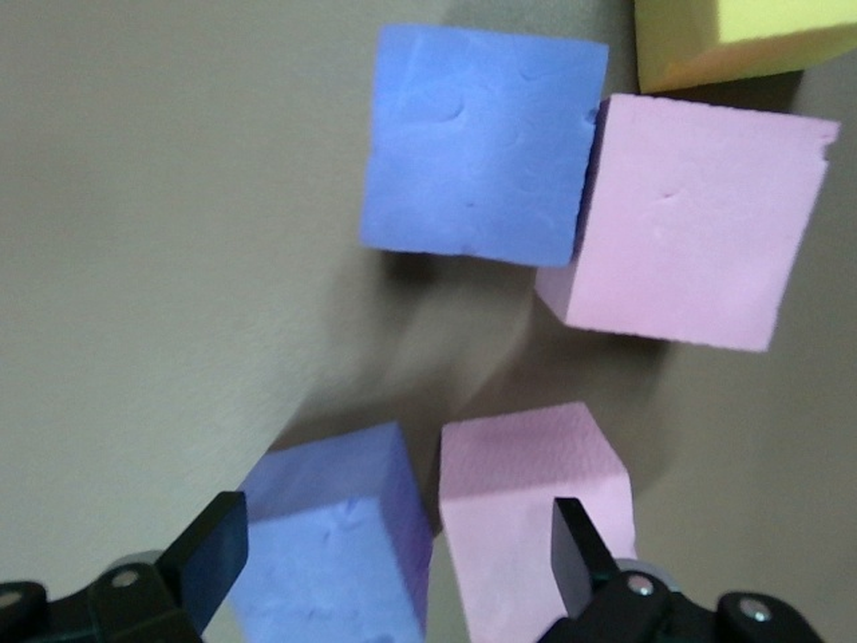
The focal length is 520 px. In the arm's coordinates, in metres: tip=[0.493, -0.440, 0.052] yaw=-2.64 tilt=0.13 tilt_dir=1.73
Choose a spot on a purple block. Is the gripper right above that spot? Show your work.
Purple block: at (336, 549)
Spot straight below the gripper: (405, 495)
Gap right in the picture ≈ -0.020 m
Gap up in the picture ≈ -0.008 m
Picture right, in the arm's axes = (cos(yaw), sin(yaw)) = (cos(-2.64), sin(-2.64)) = (-0.877, -0.481)
Picture up, in the arm's axes = (-sin(yaw), cos(yaw)) = (0.481, -0.877)
Move = gap right · picture right + gap up · picture up = -0.020 · (-0.877, -0.481) + (-0.008) · (0.481, -0.877) = (0.014, 0.017) m
New position = tip + move = (0.493, -0.440) + (0.014, 0.017) = (0.507, -0.423) m
Distance to move = √(0.014² + 0.017²) = 0.022 m
Lined up (within 0.02 m)? 0.022 ≥ 0.02, so no
